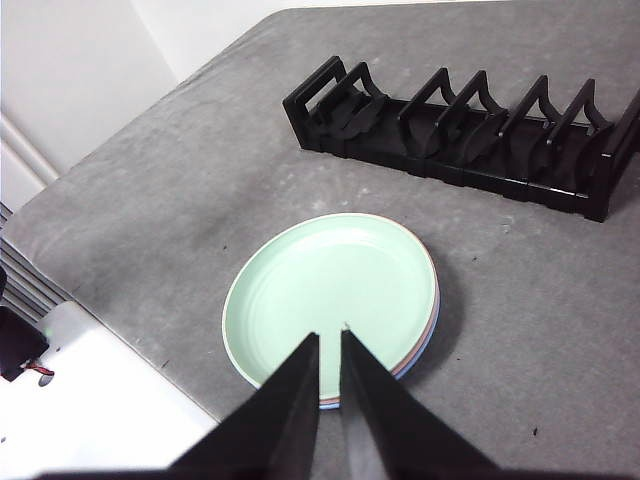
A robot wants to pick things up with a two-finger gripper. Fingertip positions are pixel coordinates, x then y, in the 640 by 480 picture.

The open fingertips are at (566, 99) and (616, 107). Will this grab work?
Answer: No

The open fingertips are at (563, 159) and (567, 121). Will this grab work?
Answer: No

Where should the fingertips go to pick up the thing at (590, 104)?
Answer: [[539, 132], [593, 148]]

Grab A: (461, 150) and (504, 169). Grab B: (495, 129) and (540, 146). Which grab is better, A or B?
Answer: B

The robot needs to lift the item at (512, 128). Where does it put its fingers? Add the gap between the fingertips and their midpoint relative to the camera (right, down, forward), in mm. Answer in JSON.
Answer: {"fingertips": [[502, 120], [546, 133]], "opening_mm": 50, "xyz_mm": [202, -116, 468]}

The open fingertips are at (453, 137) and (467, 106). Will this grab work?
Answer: No

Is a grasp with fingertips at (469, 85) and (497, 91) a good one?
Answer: No

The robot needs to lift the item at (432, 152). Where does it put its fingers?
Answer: [[427, 128], [464, 136]]

